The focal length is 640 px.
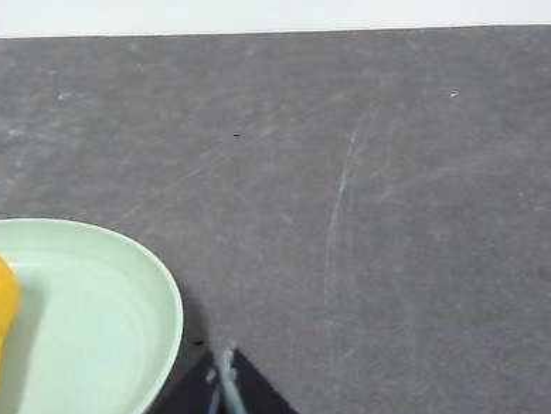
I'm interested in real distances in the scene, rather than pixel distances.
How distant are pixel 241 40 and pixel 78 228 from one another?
0.444 m

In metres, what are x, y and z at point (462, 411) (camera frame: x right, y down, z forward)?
(0.079, 0.088, 0.276)

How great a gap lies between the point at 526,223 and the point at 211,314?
0.669ft

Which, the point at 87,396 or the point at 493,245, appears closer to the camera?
the point at 87,396

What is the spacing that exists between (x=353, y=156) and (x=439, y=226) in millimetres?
105

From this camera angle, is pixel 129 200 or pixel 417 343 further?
pixel 129 200

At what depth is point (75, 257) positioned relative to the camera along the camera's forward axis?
0.348 meters

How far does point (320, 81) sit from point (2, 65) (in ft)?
1.131

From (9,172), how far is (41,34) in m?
0.360

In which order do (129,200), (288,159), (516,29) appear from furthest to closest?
1. (516,29)
2. (288,159)
3. (129,200)

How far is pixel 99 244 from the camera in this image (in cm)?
34.7

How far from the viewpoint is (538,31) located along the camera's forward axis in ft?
2.434

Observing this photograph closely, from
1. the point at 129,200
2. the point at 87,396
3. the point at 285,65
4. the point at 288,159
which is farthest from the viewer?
the point at 285,65

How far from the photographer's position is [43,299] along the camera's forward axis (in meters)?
0.329

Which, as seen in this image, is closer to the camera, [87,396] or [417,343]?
[87,396]

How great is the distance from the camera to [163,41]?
743 millimetres

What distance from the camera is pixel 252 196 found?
1.425 ft

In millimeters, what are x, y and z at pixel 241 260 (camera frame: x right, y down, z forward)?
(-20, 31, 371)

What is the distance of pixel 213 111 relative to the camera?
56.4 cm

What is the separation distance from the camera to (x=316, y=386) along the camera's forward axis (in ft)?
0.943

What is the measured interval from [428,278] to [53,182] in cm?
27.0

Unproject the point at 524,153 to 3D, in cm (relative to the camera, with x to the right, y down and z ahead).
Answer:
(17.9, -3.8, 48.2)

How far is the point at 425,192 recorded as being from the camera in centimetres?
43.8
